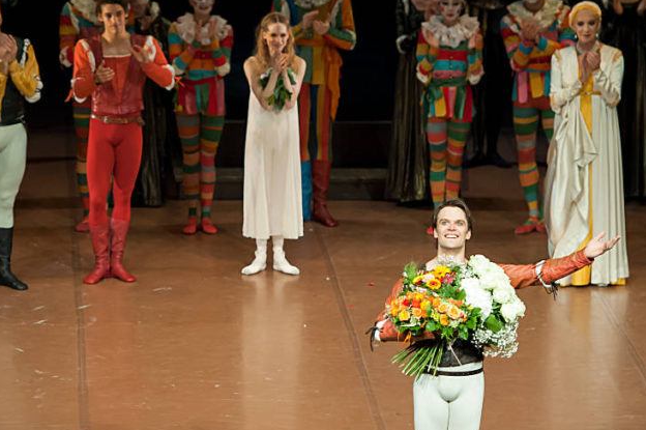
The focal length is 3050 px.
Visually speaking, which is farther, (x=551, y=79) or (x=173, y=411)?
(x=551, y=79)

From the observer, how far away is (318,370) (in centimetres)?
1355

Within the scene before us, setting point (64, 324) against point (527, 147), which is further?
point (527, 147)

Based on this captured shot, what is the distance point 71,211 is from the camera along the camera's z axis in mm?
19203

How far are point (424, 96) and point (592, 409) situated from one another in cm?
600

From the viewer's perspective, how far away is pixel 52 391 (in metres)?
12.9

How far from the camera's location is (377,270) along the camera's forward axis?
16654 mm

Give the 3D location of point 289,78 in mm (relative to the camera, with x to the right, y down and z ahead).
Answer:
(-178, -722, 16117)

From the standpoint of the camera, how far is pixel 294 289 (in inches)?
629

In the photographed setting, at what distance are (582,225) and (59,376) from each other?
3.77 m

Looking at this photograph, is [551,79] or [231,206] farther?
[231,206]

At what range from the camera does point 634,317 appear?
15.0m

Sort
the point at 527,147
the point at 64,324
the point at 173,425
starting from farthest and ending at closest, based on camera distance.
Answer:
the point at 527,147, the point at 64,324, the point at 173,425

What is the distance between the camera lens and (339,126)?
2090 centimetres

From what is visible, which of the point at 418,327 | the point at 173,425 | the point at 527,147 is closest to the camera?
the point at 418,327

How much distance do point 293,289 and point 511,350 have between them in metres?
6.38

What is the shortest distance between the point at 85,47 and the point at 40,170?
5875 millimetres

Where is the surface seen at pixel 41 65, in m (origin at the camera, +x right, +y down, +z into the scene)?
(-2.45, -1.30, 26.59)

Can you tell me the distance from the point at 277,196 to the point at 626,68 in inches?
150

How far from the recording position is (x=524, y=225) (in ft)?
59.9

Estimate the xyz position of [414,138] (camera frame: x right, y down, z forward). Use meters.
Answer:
(0.58, -0.49, 19.40)

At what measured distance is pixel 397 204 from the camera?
19705mm

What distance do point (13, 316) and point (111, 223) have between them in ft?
4.63
